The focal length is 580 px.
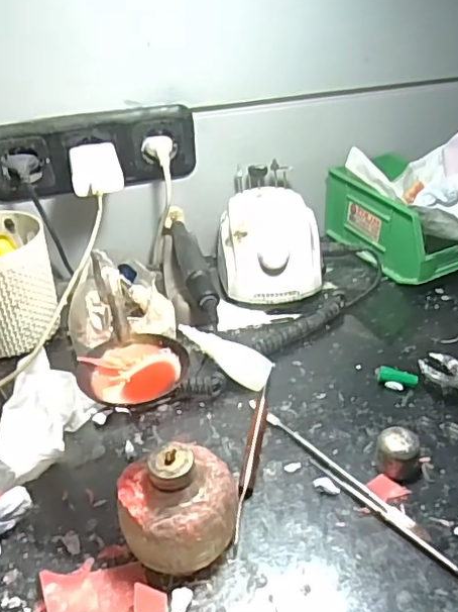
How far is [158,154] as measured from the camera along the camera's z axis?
0.605 metres

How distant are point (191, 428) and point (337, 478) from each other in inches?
4.85

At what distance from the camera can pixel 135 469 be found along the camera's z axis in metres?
0.373

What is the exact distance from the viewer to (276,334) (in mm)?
539

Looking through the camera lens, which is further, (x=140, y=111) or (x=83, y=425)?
(x=140, y=111)

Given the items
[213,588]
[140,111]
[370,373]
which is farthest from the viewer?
[140,111]

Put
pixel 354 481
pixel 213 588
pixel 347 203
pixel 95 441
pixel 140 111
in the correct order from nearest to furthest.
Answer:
1. pixel 213 588
2. pixel 354 481
3. pixel 95 441
4. pixel 140 111
5. pixel 347 203

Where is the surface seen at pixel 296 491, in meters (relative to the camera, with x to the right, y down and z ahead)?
(0.048, 0.133, 0.418)

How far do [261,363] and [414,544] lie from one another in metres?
0.188

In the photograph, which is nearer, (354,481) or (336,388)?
(354,481)

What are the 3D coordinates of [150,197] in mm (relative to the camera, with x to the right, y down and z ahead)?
(-89, -123, 656)

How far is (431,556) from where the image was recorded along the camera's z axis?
0.372 metres

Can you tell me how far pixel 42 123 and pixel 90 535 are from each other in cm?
39.9

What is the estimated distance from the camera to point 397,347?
54.3 cm

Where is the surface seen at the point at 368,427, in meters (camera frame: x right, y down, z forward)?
(0.112, 0.097, 0.461)

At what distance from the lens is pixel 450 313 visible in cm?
58.0

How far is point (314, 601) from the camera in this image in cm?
35.6

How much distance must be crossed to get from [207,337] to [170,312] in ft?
0.127

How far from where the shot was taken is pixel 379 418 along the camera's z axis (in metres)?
0.469

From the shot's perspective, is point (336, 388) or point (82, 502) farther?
point (336, 388)

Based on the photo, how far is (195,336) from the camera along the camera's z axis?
0.497 metres

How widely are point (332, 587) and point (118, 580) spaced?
13.4cm

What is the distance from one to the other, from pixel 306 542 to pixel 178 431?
137 millimetres
